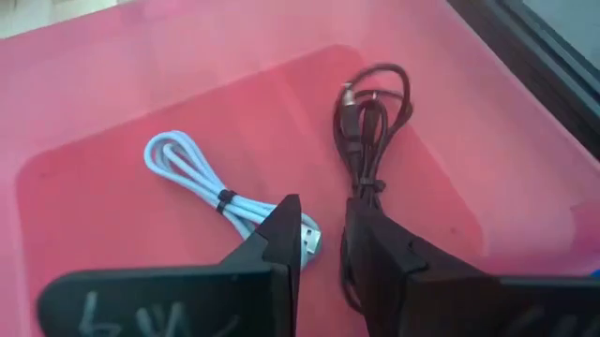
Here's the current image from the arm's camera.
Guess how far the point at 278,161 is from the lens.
18.4 cm
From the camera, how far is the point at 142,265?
16.0 cm
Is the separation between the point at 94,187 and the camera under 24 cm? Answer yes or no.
yes
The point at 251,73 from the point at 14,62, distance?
12.5 cm
